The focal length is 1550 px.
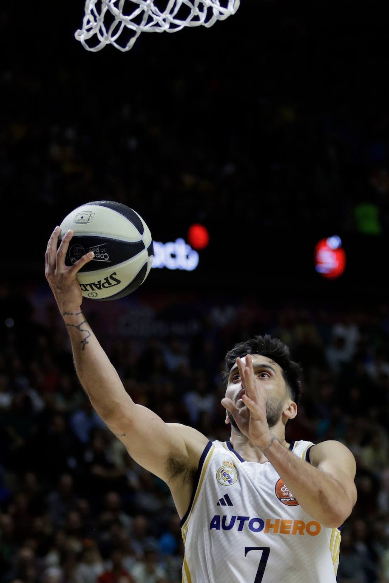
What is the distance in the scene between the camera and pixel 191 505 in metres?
6.35

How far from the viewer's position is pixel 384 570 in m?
16.7

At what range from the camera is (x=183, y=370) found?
20766mm

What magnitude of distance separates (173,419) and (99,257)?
42.2 feet

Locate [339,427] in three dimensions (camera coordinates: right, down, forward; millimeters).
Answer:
(1912, 1802, 20500)

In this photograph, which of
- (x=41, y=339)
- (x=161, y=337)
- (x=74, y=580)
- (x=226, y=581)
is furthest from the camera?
(x=161, y=337)

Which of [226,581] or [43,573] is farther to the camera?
[43,573]

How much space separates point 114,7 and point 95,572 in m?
8.49

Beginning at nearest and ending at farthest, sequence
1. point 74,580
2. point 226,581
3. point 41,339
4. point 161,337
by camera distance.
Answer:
point 226,581
point 74,580
point 41,339
point 161,337

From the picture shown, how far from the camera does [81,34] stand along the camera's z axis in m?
7.48

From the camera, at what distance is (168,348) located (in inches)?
874

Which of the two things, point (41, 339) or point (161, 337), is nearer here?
point (41, 339)

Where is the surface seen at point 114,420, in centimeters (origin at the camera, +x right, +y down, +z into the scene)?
(-30, 49, 594)

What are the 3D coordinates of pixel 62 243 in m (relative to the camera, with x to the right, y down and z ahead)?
(-0.51, -0.19, 5.97)

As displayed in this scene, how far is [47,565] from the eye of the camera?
14.4m

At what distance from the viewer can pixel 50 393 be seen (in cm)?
1753

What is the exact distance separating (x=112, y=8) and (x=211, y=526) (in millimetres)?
2399

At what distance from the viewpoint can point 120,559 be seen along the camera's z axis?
14680mm

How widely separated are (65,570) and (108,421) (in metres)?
8.52

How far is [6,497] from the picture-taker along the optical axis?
15758 mm

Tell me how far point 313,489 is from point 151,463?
3.12 ft

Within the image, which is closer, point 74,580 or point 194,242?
point 74,580

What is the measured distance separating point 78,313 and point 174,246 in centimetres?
1358
